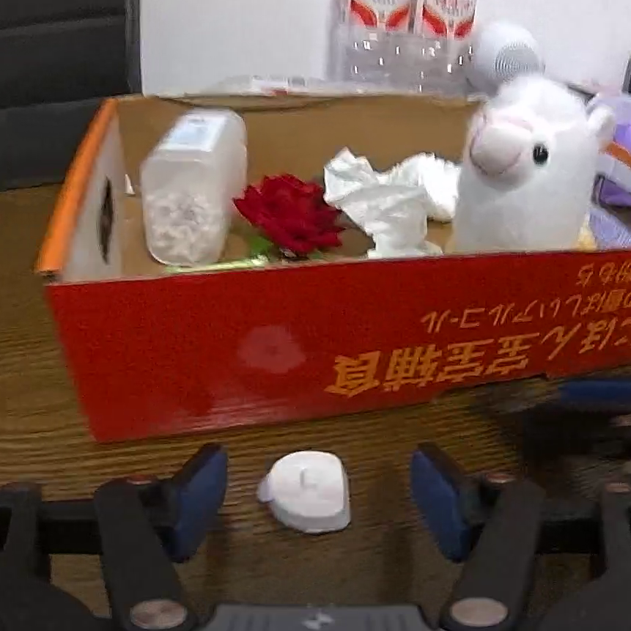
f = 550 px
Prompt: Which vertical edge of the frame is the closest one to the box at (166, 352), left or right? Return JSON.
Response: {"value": "left"}

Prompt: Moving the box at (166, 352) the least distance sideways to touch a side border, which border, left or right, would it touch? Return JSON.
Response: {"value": "left"}

